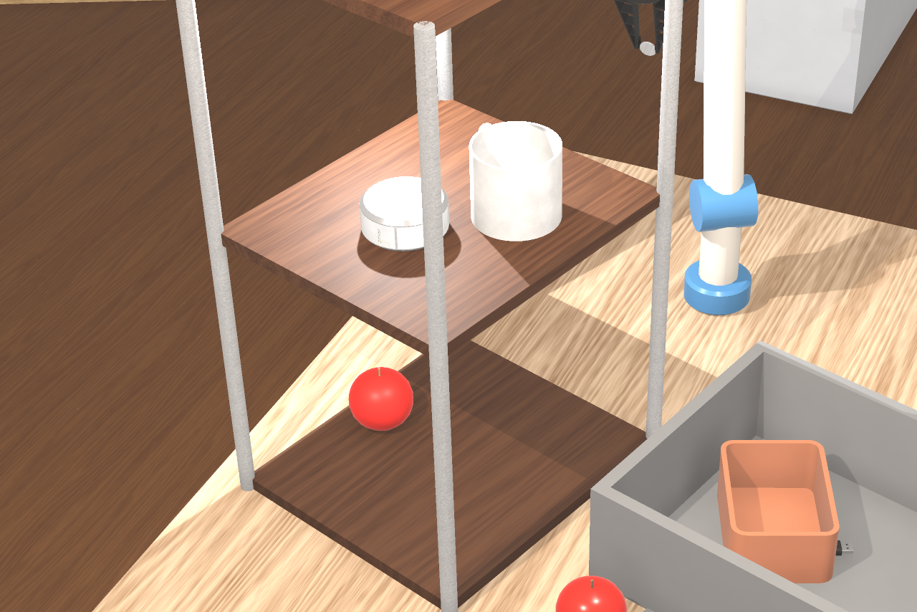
What is the distance between the camera and the coin seen at x=647, y=48 (cm)? A rough figure will do. Digits only. 242
How far into the scene is the can seen at x=397, y=213, counting from the camera (cm)? A rough figure will do. Digits only. 170
Find the depth of the bin seen at x=779, y=504. Answer in cm. A rough figure will do. Digits only. 190
Which object, the mug seen at x=516, y=190 or the point at x=701, y=40, has more distance to the camera? point at x=701, y=40
How far from the camera would you say the point at x=312, y=555 is (cm)? A rough figure will do. Digits only. 186
The coin seen at x=647, y=48 is how far from the can seen at x=397, y=213 (cm)? A rough figure will do. Digits only. 82
